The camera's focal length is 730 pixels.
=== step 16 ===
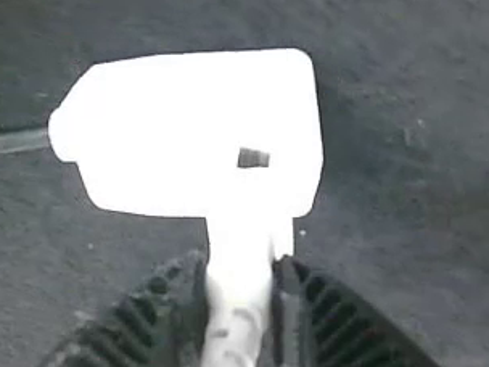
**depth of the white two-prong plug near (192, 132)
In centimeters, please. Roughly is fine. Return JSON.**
{"result_cm": 14}

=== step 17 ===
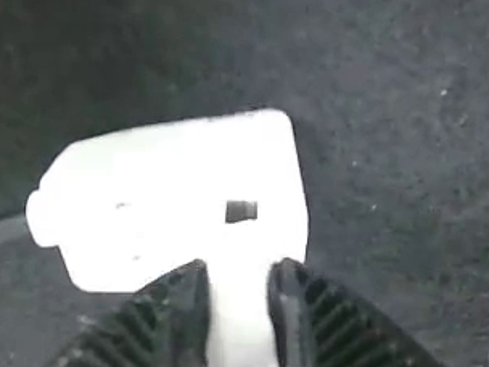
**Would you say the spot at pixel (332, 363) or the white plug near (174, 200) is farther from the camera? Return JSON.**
{"result": "white plug near (174, 200)"}

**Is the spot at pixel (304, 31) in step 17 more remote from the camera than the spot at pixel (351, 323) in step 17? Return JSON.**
{"result": true}

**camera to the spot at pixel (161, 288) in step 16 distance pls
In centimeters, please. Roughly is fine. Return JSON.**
{"result_cm": 13}

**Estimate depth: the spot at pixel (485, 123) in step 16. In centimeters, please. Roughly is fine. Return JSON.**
{"result_cm": 15}

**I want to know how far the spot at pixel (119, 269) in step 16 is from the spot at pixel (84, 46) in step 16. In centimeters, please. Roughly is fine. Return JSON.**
{"result_cm": 7}

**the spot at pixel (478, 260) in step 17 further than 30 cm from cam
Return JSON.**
{"result": false}

